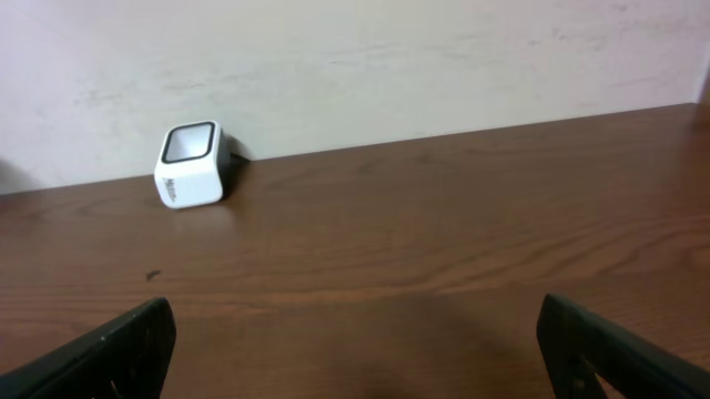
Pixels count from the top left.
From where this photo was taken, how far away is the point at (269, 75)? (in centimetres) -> Estimated at 54.7 cm.
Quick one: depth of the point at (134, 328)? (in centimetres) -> Close to 7.7 cm.
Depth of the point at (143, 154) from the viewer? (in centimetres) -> 61.8 cm.
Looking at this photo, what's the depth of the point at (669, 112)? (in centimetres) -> It's roughly 53.9 cm from the lens.
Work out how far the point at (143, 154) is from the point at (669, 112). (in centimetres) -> I'd say 84.5 cm.
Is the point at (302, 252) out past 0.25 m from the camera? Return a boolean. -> True
